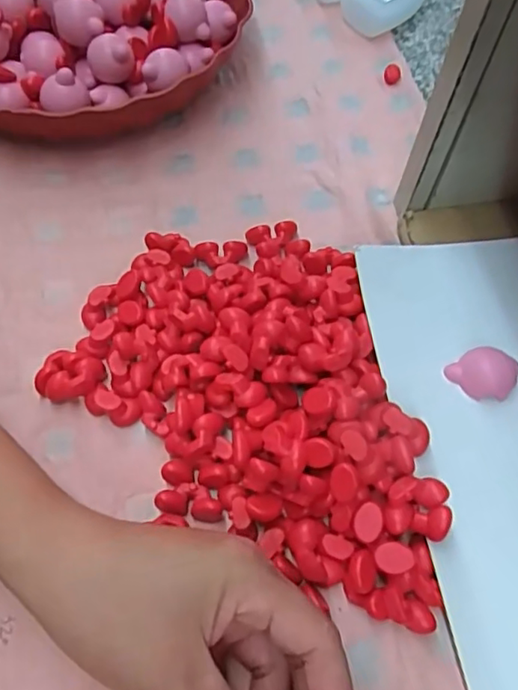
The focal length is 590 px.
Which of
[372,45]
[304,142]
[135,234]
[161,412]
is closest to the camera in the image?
[161,412]

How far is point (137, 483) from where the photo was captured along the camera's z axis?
293 millimetres

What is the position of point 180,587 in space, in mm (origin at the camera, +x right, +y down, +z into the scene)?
(-28, 88, 217)

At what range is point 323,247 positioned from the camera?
0.351m

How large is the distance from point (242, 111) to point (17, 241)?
0.582 ft

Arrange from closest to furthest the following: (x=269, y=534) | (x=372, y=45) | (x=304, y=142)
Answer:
(x=269, y=534)
(x=304, y=142)
(x=372, y=45)

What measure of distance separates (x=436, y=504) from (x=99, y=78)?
31.8cm

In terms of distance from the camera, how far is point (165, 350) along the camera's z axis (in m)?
0.315

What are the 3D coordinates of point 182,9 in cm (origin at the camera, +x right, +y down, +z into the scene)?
(-5.1, -22.1, 37.5)

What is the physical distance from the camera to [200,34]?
37.8 centimetres

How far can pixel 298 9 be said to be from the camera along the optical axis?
458mm

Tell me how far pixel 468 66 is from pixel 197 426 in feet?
0.687

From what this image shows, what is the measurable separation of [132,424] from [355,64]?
1.007 feet

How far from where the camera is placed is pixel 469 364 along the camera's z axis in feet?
0.989

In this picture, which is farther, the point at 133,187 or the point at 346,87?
the point at 346,87

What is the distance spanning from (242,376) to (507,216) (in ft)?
0.680

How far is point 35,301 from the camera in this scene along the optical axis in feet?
1.101

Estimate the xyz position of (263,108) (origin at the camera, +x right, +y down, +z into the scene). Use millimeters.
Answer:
(3, -169, 409)

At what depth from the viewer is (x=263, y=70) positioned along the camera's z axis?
1.397 feet

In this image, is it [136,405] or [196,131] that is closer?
[136,405]

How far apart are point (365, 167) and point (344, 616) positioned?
0.877ft

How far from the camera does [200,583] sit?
219 mm

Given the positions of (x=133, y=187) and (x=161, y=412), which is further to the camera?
(x=133, y=187)
